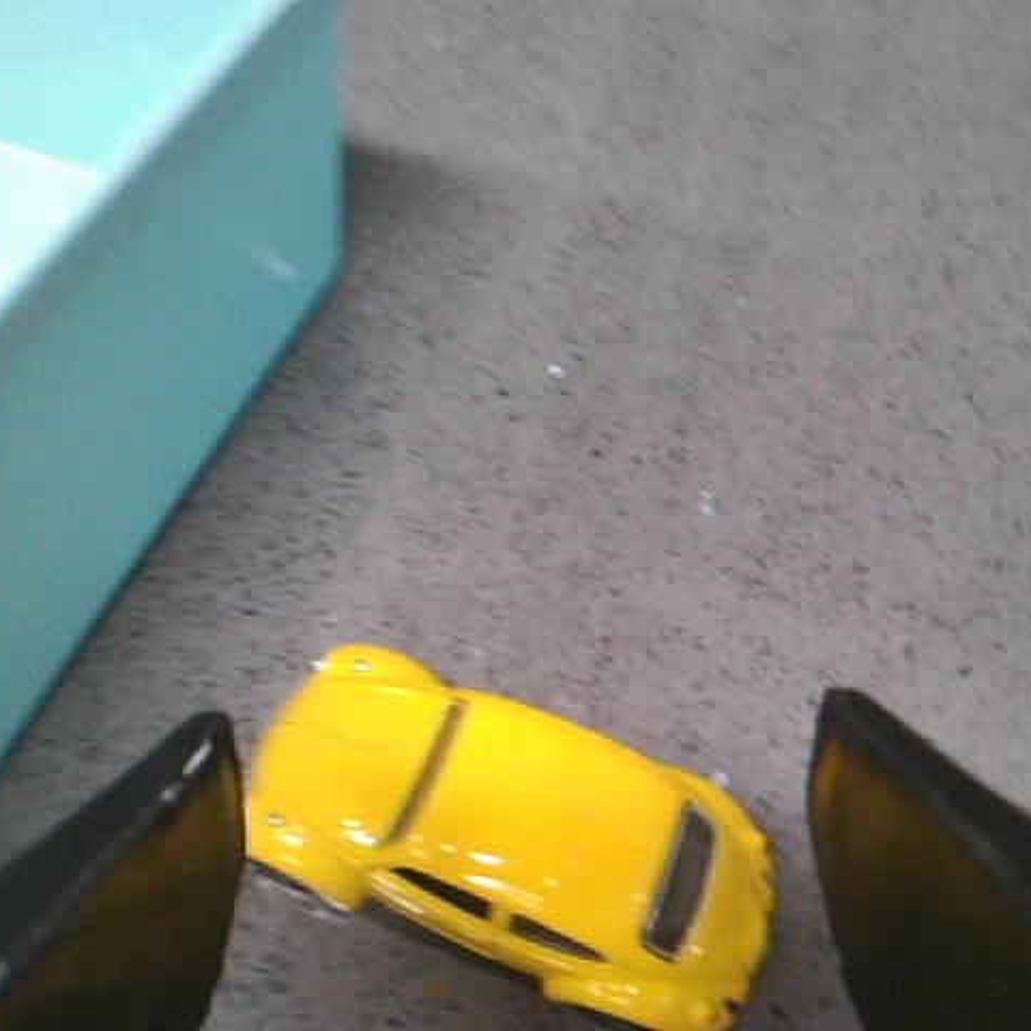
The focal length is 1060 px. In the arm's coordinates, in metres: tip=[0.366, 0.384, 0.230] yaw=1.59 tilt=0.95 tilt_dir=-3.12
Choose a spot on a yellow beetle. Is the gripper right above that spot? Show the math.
Yellow beetle: pixel (596, 868)
Going straight down, the gripper lands at: (551, 927)
Error right in the image ≈ 0.008 m
Error up in the image ≈ 0.009 m
Image right, in the arm's axes = (cos(yaw), sin(yaw)) = (cos(1.59), sin(1.59)) = (-0.019, 1.000)
Image up, in the arm's axes = (-sin(yaw), cos(yaw)) = (-1.000, -0.019)
Move = error right × image right + error up × image up = 0.008 × (-0.019, 1.000) + 0.009 × (-1.000, -0.019) = (-0.009, 0.008) m
Target = tip + move = (0.366, 0.384) + (-0.009, 0.008) = (0.357, 0.392) m
Length of the move = √((-0.009)² + 0.008²) = 0.012 m
Lined up (within 0.02 m)? 0.012 < 0.02, so yes
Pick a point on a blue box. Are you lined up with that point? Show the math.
Blue box: pixel (108, 252)
Going straight down, the gripper lands at: (551, 927)
Error right in the image ≈ -0.073 m
Error up in the image ≈ 0.097 m
Image right, in the arm's axes = (cos(yaw), sin(yaw)) = (cos(1.59), sin(1.59)) = (-0.019, 1.000)
Image up, in the arm's axes = (-sin(yaw), cos(yaw)) = (-1.000, -0.019)
Move = error right × image right + error up × image up = -0.073 × (-0.019, 1.000) + 0.097 × (-1.000, -0.019) = (-0.096, -0.075) m
Target = tip + move = (0.366, 0.384) + (-0.096, -0.075) = (0.270, 0.309) m
Length of the move = √((-0.096)² + (-0.075)²) = 0.122 m
Lined up (within 0.02 m)? 0.122 ≥ 0.02, so no
